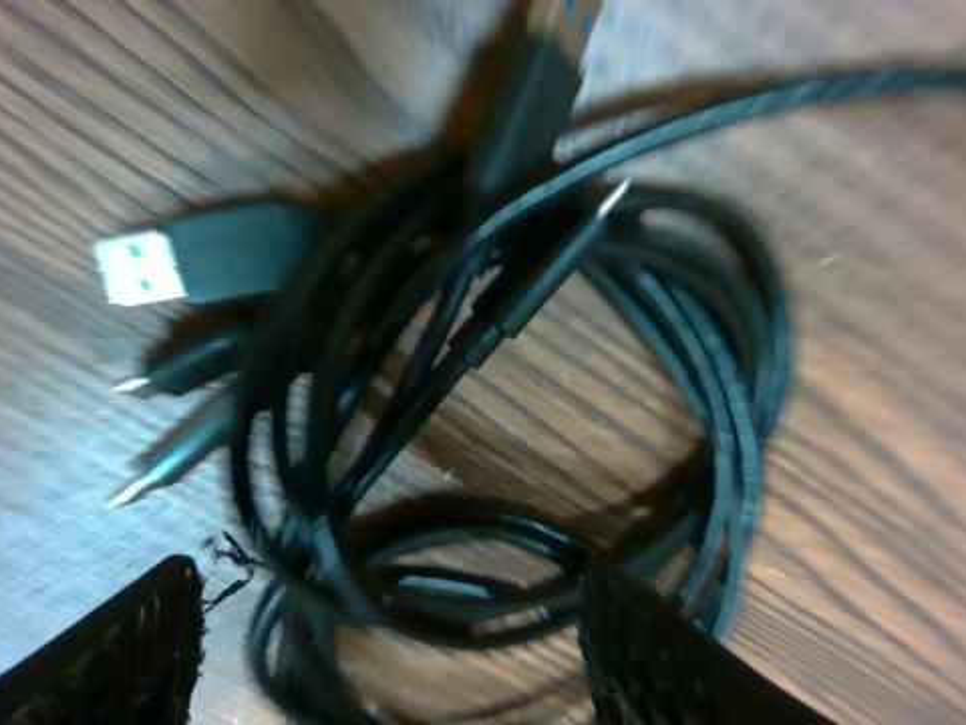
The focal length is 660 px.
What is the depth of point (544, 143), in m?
0.107
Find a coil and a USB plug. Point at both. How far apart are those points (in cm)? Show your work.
Coil: at (520, 405), depth ≈ 13.7 cm
USB plug: at (139, 266), depth ≈ 11.9 cm
Difference in the image plane ≈ 7.7 cm
Depth difference = 13.7 - 11.9 = 1.8 cm
Distance = √(difference in the image plane² + depth difference²) = √(7.7² + 1.8²) = 7.9 cm
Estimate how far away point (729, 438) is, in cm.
13.1
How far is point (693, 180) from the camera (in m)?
0.123
